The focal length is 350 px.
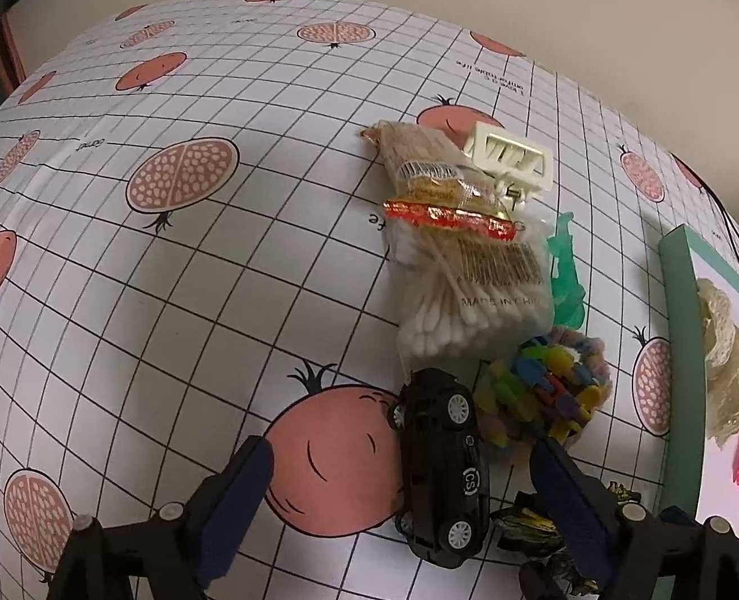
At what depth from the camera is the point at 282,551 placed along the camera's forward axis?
0.109m

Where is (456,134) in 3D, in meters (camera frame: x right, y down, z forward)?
(0.055, -0.113, 0.210)

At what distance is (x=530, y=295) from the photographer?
0.120m

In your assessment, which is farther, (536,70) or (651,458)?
(536,70)

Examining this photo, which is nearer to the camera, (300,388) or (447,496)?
(447,496)

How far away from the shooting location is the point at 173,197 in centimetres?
16.6

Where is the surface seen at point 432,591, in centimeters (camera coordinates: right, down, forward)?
(2.4, 12.2, 10.7)

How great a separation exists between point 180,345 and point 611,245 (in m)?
0.261

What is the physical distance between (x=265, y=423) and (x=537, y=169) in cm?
19.1

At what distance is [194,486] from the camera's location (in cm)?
11.5

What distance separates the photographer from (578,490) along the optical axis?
0.210 ft

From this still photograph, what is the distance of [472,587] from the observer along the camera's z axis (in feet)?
0.355

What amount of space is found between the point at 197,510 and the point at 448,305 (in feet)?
0.334

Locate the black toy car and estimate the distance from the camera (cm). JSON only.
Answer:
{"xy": [443, 466], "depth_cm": 10.4}

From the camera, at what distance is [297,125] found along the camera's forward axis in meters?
0.196

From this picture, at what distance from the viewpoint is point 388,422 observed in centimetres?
13.5

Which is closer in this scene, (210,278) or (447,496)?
(447,496)

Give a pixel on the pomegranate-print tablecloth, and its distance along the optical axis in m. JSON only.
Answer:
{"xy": [187, 297], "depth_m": 0.146}

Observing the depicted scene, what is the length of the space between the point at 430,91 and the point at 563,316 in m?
0.192

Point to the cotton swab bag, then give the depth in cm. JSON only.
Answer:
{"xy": [469, 292], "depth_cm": 11.9}
